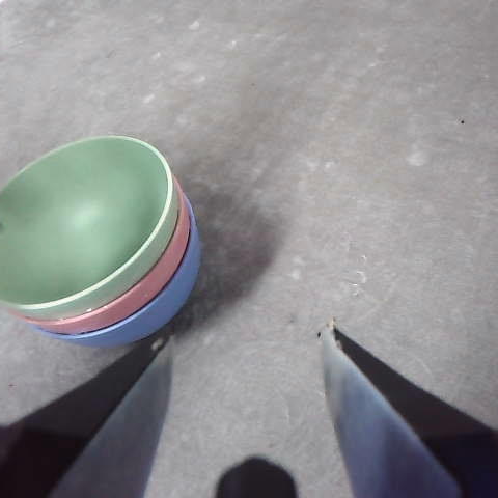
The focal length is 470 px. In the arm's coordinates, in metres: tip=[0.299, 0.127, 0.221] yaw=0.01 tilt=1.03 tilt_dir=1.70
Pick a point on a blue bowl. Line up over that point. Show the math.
Blue bowl: pixel (165, 305)
Where the gripper would land: (309, 486)
Offset right in the picture: about -0.089 m
Offset up in the picture: about 0.106 m
Picture right, in the arm's axes = (cos(yaw), sin(yaw)) = (cos(0.01), sin(0.01)) = (1.000, 0.010)
Picture up, in the arm's axes = (-sin(yaw), cos(yaw)) = (-0.010, 1.000)
Move = offset right * picture right + offset up * picture up = -0.089 * (1.000, 0.010) + 0.106 * (-0.010, 1.000) = (-0.090, 0.105) m
Target = tip + move = (0.299, 0.127) + (-0.090, 0.105) = (0.209, 0.232) m
Length of the move = sqrt((-0.090)^2 + 0.105^2) = 0.138 m
Lined up already (within 0.02 m)? 0.138 >= 0.02, so no
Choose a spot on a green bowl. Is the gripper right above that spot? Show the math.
Green bowl: pixel (87, 215)
Where the gripper would land: (309, 486)
Offset right in the picture: about -0.172 m
Offset up in the picture: about 0.206 m
Picture right, in the arm's axes = (cos(yaw), sin(yaw)) = (cos(0.01), sin(0.01)) = (1.000, 0.010)
Picture up, in the arm's axes = (-sin(yaw), cos(yaw)) = (-0.010, 1.000)
Move = offset right * picture right + offset up * picture up = -0.172 * (1.000, 0.010) + 0.206 * (-0.010, 1.000) = (-0.174, 0.204) m
Target = tip + move = (0.299, 0.127) + (-0.174, 0.204) = (0.125, 0.331) m
Length of the move = sqrt((-0.174)^2 + 0.204^2) = 0.268 m
Lined up (within 0.02 m)? 0.268 >= 0.02, so no
